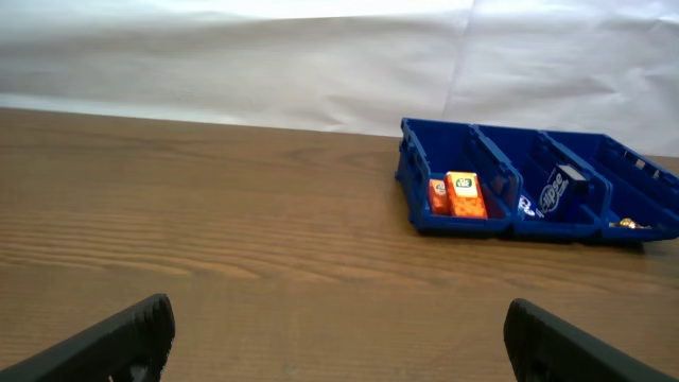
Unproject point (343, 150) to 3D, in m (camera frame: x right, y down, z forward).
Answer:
(0.018, -0.067, 0.554)

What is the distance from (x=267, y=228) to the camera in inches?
14.74

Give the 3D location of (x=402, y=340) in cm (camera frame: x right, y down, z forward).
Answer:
(5.7, 11.8, 27.4)

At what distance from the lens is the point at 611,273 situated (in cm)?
36.3

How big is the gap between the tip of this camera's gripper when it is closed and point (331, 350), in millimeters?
186

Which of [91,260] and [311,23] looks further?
[311,23]

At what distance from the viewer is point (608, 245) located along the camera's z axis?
0.402m

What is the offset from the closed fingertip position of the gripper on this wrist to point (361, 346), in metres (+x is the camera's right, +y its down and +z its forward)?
(0.023, 0.084, 0.170)

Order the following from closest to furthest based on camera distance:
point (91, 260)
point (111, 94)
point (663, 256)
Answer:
1. point (91, 260)
2. point (663, 256)
3. point (111, 94)

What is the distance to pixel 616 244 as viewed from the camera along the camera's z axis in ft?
1.331

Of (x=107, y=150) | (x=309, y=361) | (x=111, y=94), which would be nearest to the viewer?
(x=309, y=361)

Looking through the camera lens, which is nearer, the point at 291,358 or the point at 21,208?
the point at 291,358

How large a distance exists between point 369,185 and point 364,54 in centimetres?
21.5

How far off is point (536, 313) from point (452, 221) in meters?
0.295

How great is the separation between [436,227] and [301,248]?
14.7 cm

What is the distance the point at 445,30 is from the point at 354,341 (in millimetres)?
464

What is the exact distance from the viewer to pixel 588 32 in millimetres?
525

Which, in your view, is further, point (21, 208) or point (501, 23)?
point (501, 23)

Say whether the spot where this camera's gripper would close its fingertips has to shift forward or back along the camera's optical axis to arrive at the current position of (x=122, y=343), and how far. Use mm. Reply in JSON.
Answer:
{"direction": "back", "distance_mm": 17}

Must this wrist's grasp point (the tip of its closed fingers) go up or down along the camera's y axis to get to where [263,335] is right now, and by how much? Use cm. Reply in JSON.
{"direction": "down", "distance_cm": 7.6}

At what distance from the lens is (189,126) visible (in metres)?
0.576

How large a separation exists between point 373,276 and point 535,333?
257 mm

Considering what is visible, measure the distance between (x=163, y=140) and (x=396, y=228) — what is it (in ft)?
1.236

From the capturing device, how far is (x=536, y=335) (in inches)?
3.04

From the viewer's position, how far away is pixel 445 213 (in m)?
0.397

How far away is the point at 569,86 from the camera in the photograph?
56.9cm

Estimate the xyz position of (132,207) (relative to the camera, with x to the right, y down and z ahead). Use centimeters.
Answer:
(-22.4, 1.7, 38.4)
